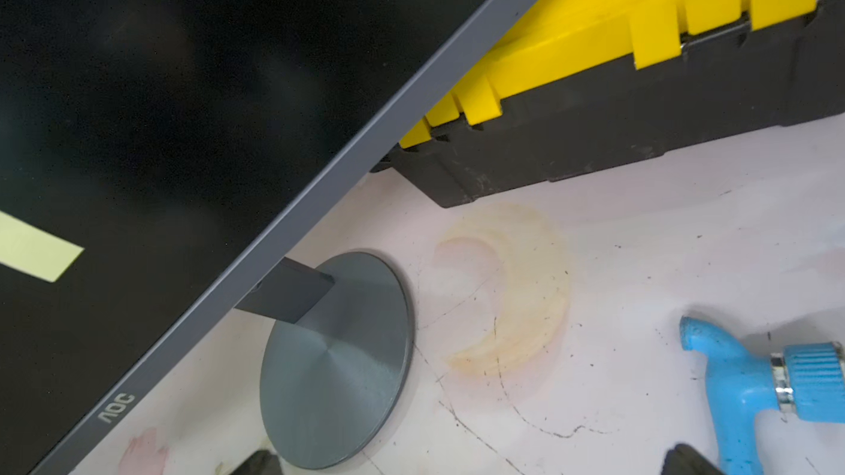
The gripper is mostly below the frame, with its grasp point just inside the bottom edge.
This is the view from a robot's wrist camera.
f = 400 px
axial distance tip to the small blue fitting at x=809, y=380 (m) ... 0.092
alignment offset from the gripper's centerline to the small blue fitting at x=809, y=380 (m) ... 0.172 right / 0.061 down
